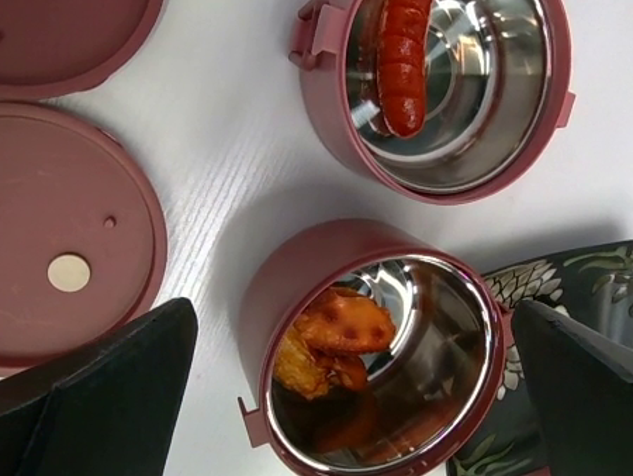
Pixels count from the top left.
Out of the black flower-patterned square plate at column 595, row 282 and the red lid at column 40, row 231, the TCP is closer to the red lid.
